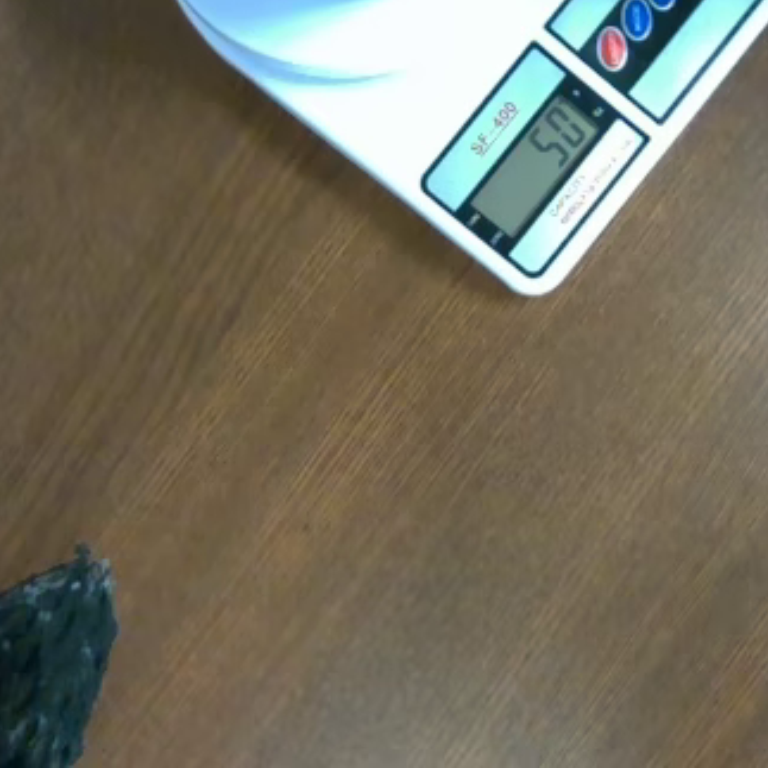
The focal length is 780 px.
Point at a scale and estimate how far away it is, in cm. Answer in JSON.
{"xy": [507, 82], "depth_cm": 27.9}
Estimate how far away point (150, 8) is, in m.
0.309
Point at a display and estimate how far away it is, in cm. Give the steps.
Position in the image: (559, 136)
Edge pixels: (493, 219), (577, 113)
Span in pixels = sqrt((577 - 493)**2 + (219 - 113)**2) = 135 px
Actual span ~ 5.0 cm
Depth = focal length * actual span / span in pixels = 780 * 5.0 / 135 = 28.9 cm
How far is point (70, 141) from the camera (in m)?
0.308
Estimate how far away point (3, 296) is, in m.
0.306
